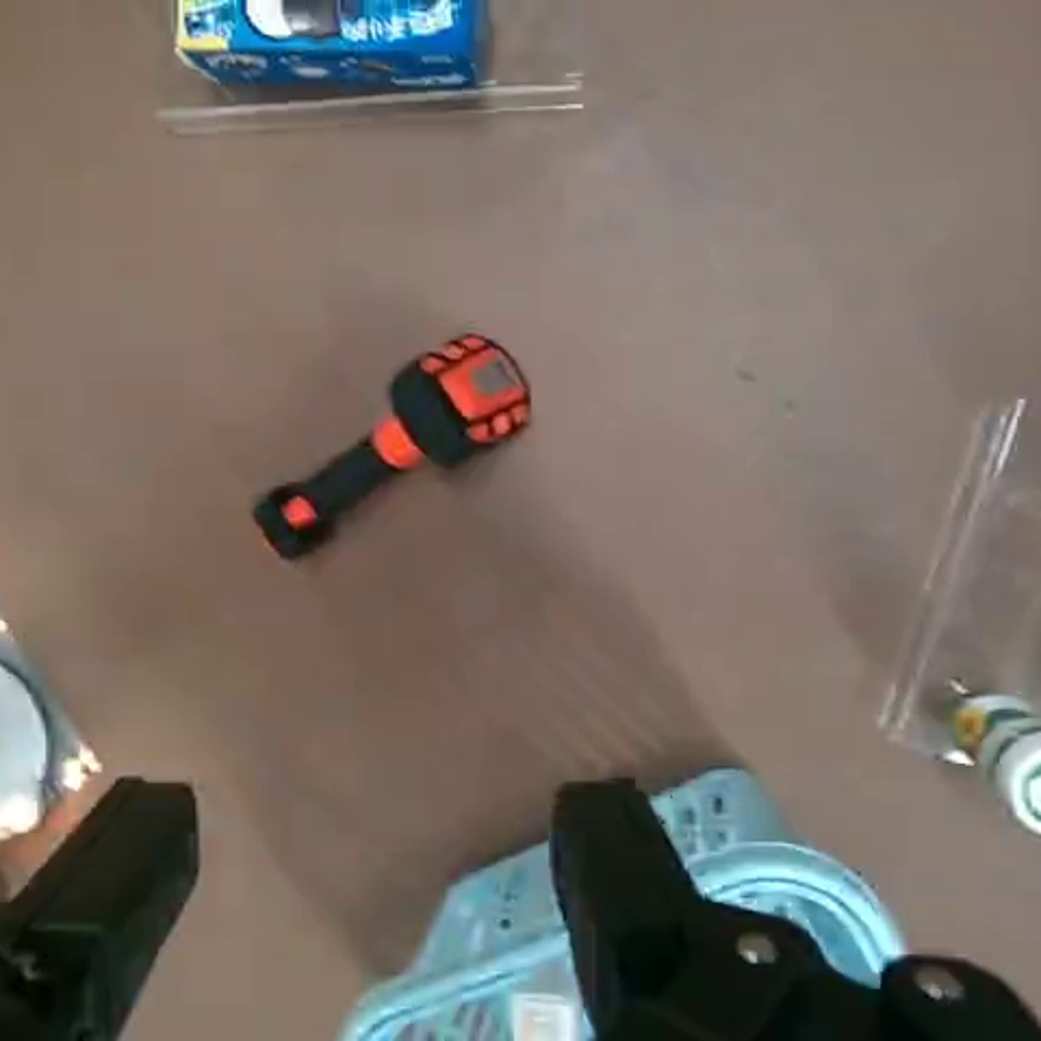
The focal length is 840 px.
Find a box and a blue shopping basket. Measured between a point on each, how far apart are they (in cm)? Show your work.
Box: pixel (363, 44), depth ~ 47.4 cm
Blue shopping basket: pixel (493, 953), depth ~ 46.0 cm
Gap in the image plane ~ 51.5 cm
Depth gap = 47.4 - 46.0 = 1.4 cm
Distance = sqrt(gap in the image plane**2 + depth gap**2) = sqrt(51.5**2 + 1.4**2) = 51.5 cm
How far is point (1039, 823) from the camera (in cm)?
44.7
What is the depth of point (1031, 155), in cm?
49.2
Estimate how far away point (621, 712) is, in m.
0.60
